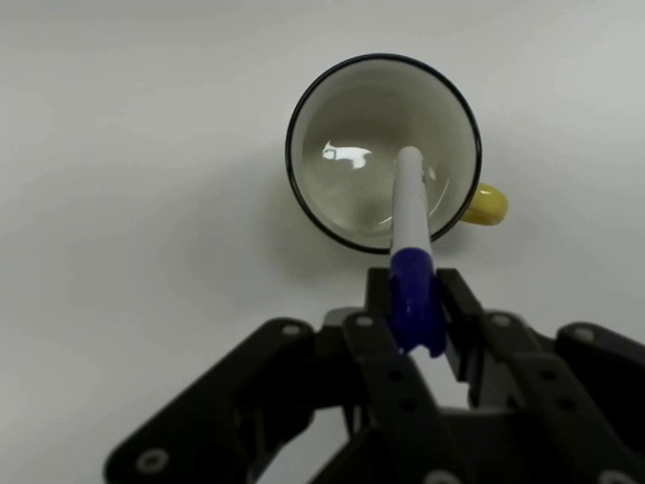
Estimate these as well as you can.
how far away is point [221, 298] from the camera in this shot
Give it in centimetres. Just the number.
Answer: 31.6
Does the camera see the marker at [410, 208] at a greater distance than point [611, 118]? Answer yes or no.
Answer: no
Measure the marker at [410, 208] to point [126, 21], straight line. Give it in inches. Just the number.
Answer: 9.1
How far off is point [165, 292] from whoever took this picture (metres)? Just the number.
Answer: 0.314
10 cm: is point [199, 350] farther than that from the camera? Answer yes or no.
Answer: yes
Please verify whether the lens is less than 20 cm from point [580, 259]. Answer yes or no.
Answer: no
